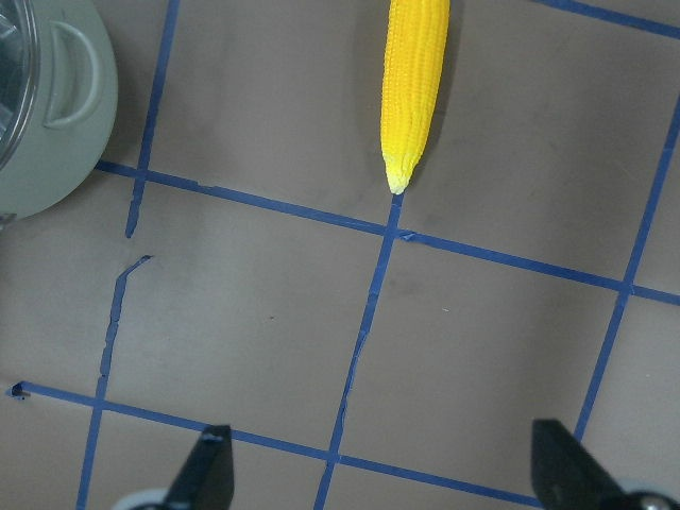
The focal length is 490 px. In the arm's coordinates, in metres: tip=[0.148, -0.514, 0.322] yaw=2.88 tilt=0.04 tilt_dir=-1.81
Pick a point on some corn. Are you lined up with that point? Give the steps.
Corn: pixel (419, 21)
Spot straight below the gripper: (358, 293)
Offset right in the image ≈ 0.053 m
Offset up in the image ≈ 0.234 m
Image right, in the arm's axes = (cos(yaw), sin(yaw)) = (cos(2.88), sin(2.88)) = (-0.966, 0.259)
Image up, in the arm's axes = (-sin(yaw), cos(yaw)) = (-0.259, -0.966)
Move = offset right × image right + offset up × image up = 0.053 × (-0.966, 0.259) + 0.234 × (-0.259, -0.966) = (-0.112, -0.212) m
Target = tip + move = (0.148, -0.514) + (-0.112, -0.212) = (0.036, -0.726) m
Distance to move = √((-0.112)² + (-0.212)²) = 0.240 m
Lined up (within 0.02 m)? 0.240 ≥ 0.02, so no
